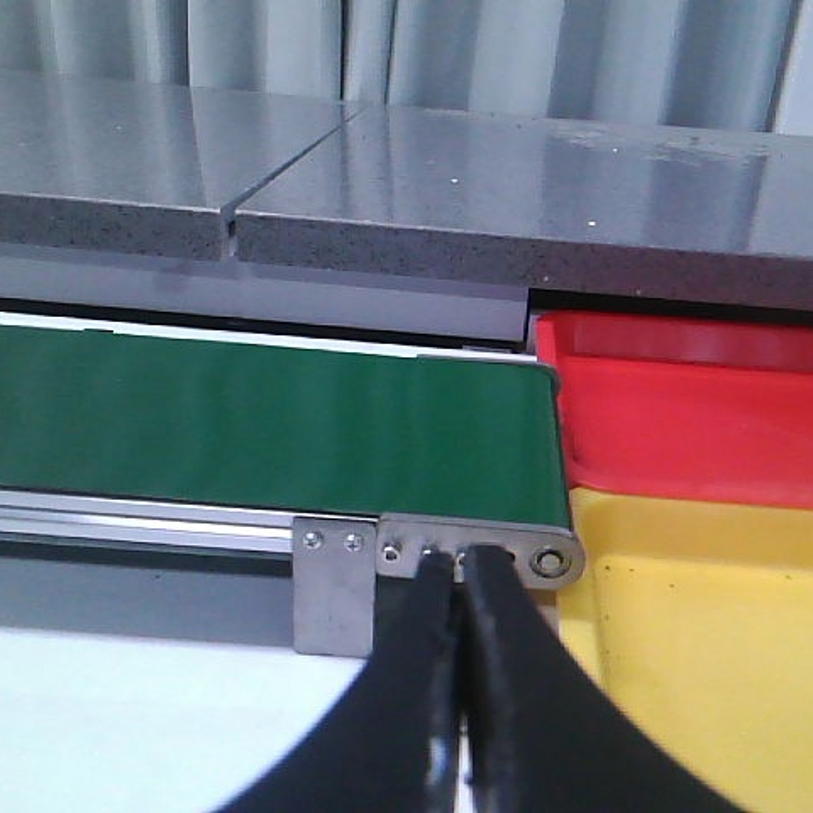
the yellow tray at (812,656) lateral side = Right
gripper advance to level with the yellow tray at (812,656) = 20.2 centimeters
